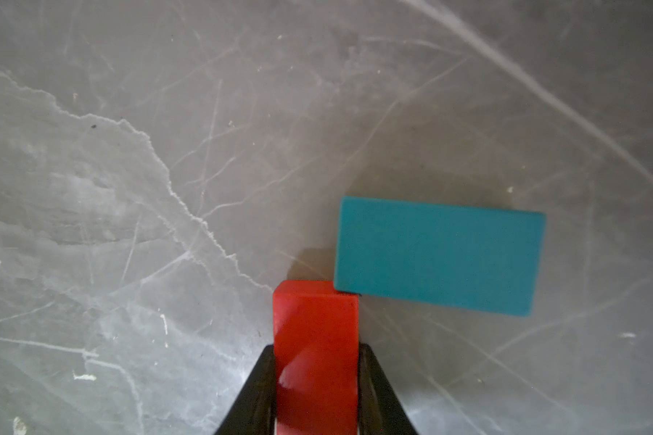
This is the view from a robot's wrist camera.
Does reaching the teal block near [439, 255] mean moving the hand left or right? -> Right
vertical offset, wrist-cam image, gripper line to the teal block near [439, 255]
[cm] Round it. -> Up 5 cm
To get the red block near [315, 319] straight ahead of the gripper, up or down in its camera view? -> Up
